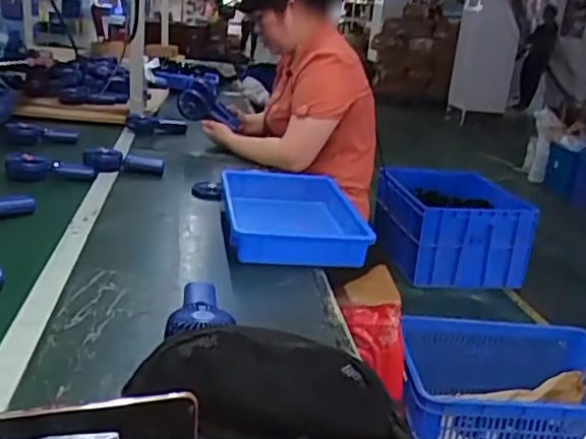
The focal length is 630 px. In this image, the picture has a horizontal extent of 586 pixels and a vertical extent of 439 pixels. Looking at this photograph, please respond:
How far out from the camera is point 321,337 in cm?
85.0

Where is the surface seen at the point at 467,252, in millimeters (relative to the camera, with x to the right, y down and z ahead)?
(704, 134, 2532)

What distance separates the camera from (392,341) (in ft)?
4.494

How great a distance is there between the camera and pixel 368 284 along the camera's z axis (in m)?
1.395

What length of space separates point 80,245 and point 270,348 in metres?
0.516

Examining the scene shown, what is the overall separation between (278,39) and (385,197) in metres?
1.241

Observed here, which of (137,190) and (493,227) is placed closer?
(137,190)

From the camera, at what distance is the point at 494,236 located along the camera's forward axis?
253.5 centimetres

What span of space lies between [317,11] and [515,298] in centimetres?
156.8

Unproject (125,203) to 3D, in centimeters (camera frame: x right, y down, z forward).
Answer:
(-33.2, -3.1, 124.4)

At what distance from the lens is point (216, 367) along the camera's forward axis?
623 mm

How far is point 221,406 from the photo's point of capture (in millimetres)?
612

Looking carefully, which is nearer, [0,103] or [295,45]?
[295,45]

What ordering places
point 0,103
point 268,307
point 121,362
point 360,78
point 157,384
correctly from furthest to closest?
point 0,103 → point 360,78 → point 268,307 → point 121,362 → point 157,384

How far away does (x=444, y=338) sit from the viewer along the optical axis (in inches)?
72.80

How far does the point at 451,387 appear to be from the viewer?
1.846 m

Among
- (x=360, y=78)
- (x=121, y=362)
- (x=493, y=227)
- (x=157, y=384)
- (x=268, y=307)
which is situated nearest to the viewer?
(x=157, y=384)

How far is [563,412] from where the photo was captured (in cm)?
139.9

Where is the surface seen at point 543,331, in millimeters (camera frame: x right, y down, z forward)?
(700, 314, 1751)

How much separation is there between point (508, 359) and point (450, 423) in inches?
22.14

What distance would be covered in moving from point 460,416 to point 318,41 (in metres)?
1.001

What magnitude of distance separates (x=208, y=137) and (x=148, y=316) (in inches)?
39.76

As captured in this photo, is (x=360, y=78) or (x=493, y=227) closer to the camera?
(x=360, y=78)
